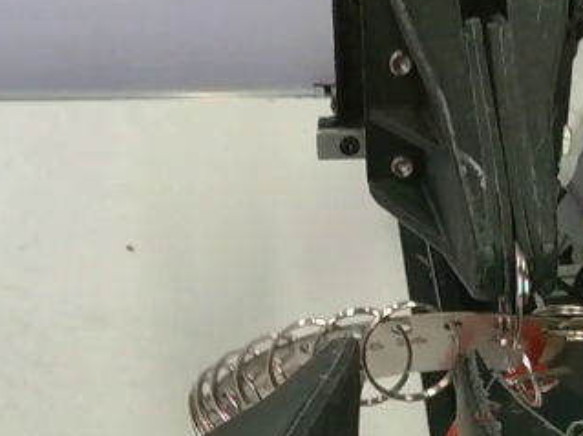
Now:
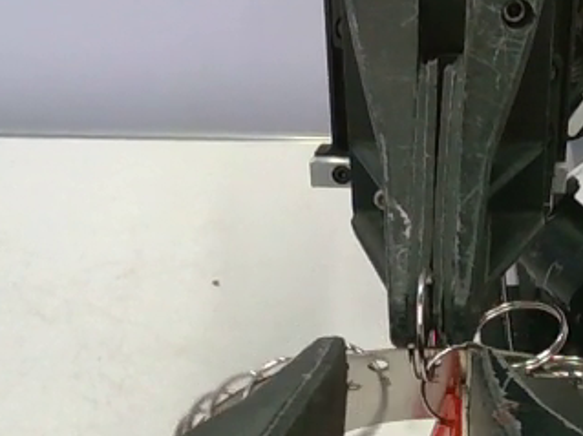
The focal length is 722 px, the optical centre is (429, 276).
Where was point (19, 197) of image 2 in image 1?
out of view
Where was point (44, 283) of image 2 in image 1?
out of view
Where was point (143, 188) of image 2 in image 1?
[40, 153]
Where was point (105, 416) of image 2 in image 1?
[23, 394]
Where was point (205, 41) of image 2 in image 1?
out of view
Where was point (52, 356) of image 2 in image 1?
out of view
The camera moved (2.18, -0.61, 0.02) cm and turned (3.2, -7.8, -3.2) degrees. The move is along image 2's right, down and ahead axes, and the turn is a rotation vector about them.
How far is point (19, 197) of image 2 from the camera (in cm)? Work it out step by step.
Match in image 1: out of view, so can't triangulate
Estimated depth ≈ 70.3 cm
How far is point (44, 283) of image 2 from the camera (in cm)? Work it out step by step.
Match in image 1: out of view, so can't triangulate
Estimated depth ≈ 63.8 cm
